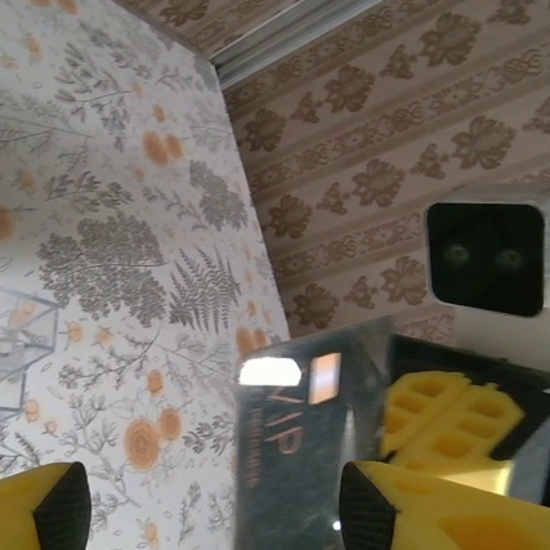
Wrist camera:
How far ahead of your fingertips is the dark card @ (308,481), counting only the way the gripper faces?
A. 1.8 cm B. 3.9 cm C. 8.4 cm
A
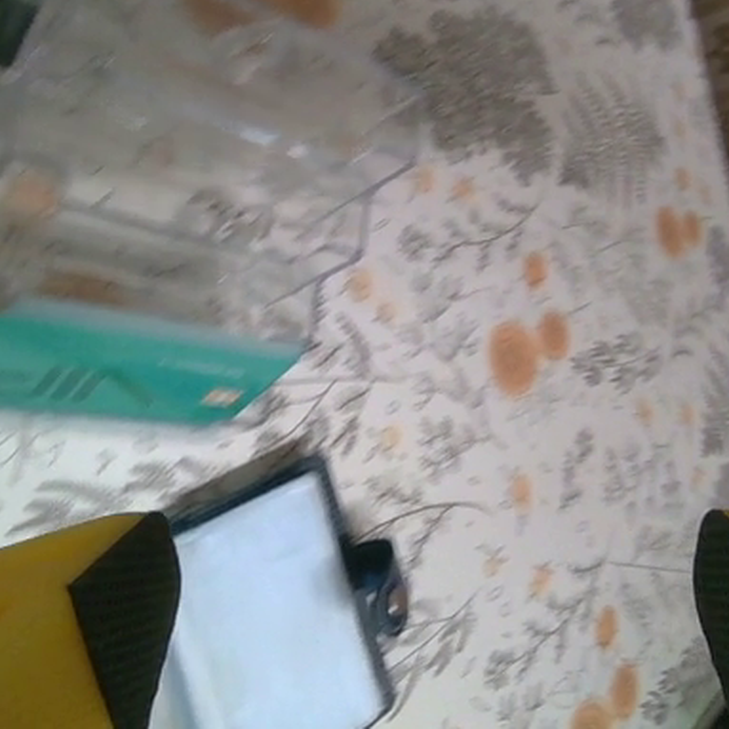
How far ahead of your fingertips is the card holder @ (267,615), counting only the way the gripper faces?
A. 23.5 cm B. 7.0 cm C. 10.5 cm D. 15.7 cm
C
